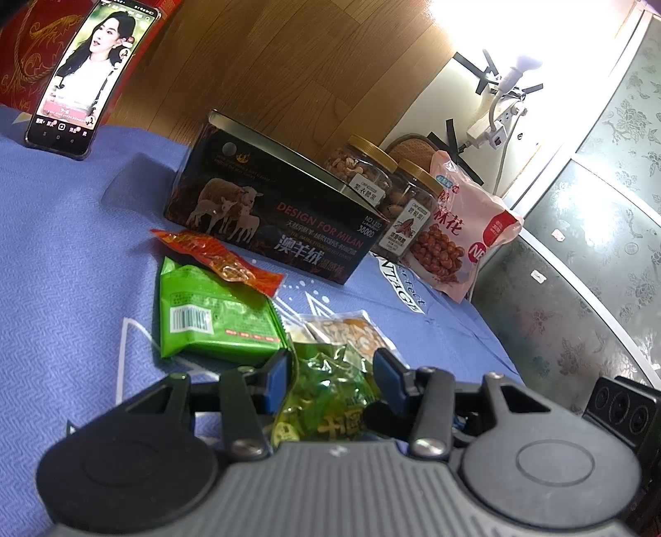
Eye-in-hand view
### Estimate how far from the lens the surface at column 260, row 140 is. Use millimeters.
~315 mm

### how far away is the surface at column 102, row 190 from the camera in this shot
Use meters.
~0.178 m

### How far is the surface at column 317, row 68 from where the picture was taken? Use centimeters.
~37.4 cm

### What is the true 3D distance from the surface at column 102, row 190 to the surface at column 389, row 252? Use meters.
~0.440 m

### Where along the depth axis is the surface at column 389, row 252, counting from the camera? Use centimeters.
~52.5 cm

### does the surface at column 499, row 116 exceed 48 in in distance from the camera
No

